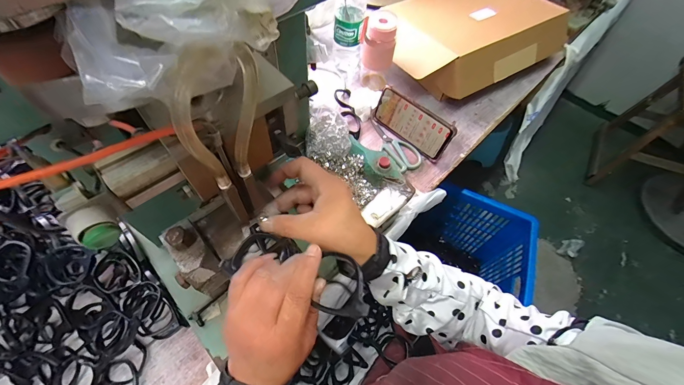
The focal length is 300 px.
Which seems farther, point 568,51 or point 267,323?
point 568,51

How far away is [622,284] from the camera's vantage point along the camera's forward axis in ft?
4.107

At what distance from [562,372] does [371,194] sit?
30.7cm

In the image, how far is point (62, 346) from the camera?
38.4cm

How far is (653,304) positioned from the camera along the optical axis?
120.9cm

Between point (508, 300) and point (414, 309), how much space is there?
0.108 metres

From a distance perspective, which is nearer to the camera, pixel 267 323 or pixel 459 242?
pixel 267 323

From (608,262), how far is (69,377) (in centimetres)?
174.3

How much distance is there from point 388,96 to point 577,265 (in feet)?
4.119

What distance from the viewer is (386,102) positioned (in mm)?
608

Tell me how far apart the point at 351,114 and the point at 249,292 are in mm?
477

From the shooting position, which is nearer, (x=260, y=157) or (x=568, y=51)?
(x=260, y=157)

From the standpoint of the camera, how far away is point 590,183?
150.1cm

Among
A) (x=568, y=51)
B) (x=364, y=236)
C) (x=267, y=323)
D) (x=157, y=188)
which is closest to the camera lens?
(x=157, y=188)

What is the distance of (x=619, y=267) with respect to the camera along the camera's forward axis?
50.32 inches

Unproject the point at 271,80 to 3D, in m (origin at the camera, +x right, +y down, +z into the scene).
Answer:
(-0.048, -0.076, 0.204)

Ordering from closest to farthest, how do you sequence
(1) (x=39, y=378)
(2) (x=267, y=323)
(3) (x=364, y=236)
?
(2) (x=267, y=323) → (3) (x=364, y=236) → (1) (x=39, y=378)

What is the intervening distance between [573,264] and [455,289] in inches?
52.02

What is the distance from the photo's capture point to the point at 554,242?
4.424 ft

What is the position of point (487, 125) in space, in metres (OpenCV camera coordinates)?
(0.321, -0.148, 0.659)

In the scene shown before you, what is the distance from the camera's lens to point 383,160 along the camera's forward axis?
0.481m

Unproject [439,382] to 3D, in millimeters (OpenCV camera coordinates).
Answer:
(86, 167, 262)

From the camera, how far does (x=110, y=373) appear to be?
382 millimetres
